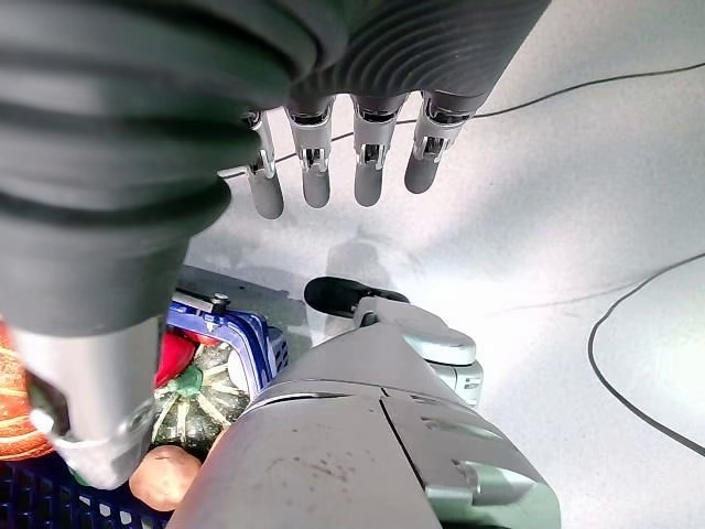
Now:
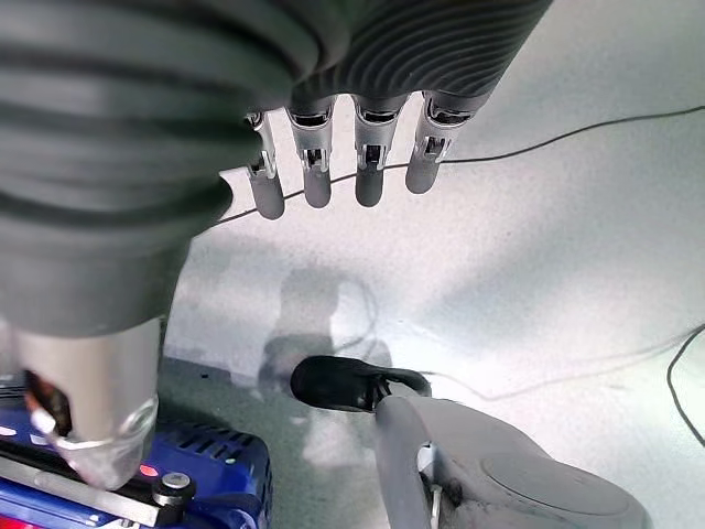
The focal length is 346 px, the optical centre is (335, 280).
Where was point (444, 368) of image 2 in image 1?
[425, 293]
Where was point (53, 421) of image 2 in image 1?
on the gripper
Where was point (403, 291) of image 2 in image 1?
[397, 226]
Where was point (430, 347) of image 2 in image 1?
[418, 274]
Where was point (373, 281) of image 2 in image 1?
[372, 217]
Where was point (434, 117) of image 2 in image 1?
on the gripper
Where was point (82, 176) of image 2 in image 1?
on the gripper
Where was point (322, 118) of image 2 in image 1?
on the gripper
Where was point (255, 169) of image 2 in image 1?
on the gripper
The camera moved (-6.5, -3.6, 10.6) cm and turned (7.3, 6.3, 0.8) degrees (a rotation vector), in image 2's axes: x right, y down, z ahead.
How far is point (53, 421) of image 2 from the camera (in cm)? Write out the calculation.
Match in image 1: it moves with the camera, so can't triangulate
Estimated depth ≈ 6.9 cm
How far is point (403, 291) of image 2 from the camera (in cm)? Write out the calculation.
Match in image 1: (397, 226)
Lens distortion: small
Without the rotation = (397, 226) rotated by (-7.3, -6.3, -0.8) degrees = (357, 270)
Shift in x = 357 − 403 = -46 px
Pixels from centre = 357 − 335 = 22 px
Depth = (focal length × move right − pixels from centre × move ahead) / shift = (346 × (-6.5) − 22 × 10.6) / (-46) = (-2249 − 233.2) / (-46) = -2482.2 / (-46) = 54.0 cm
